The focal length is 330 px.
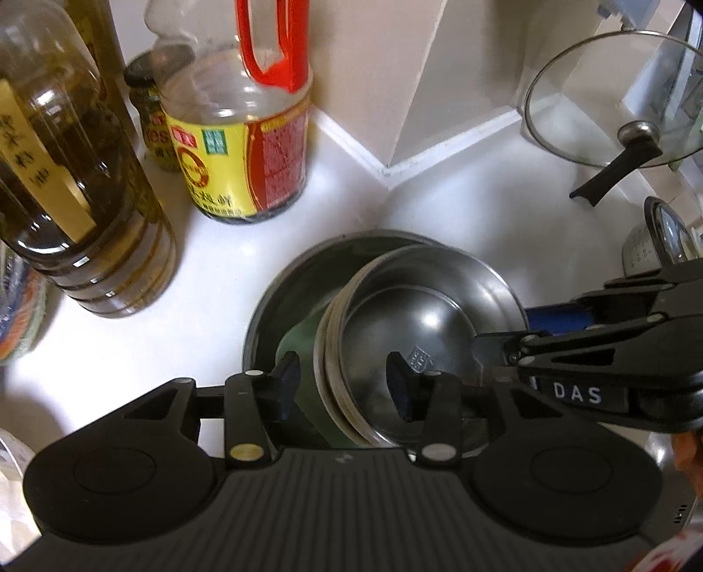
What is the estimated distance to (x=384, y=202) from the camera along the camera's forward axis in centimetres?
26.6

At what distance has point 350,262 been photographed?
25.0cm

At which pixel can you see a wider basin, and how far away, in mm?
[281,282], 226 mm

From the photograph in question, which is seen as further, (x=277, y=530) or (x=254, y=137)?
(x=254, y=137)

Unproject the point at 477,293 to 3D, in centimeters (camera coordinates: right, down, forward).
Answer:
(7.7, 0.7, 18.1)

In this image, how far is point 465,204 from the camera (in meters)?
0.329

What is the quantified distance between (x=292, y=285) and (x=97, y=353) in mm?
181

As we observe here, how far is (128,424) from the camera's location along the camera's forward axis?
0.200 ft

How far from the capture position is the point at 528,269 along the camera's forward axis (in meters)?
0.308

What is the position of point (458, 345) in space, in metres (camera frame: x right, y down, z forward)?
(0.067, 0.038, 0.182)

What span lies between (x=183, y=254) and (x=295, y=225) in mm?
103

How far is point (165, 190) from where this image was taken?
0.284m

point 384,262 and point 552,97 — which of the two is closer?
point 384,262

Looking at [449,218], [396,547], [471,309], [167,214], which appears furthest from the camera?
[449,218]

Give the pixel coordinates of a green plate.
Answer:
[303,348]

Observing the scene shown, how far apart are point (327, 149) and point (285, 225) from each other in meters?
0.080

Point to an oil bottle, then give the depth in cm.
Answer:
[84,198], 12.9 cm

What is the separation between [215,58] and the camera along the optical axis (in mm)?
147

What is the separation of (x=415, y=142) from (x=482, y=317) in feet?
0.494

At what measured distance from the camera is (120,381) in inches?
8.25

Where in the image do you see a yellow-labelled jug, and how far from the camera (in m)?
(246,145), 0.192 m

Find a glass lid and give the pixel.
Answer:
(615,97)

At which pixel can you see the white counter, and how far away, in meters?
(211, 264), 0.262 meters
